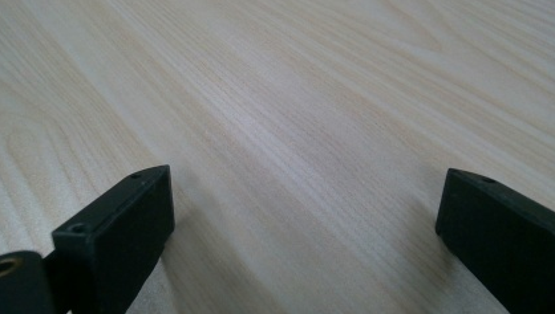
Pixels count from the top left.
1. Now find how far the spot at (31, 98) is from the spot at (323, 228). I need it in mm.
134 millimetres
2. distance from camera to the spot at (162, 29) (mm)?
144 millimetres
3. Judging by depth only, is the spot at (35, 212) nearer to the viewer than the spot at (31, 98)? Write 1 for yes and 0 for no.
1
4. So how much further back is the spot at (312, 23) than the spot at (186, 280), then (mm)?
56 millimetres
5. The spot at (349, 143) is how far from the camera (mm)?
114 millimetres
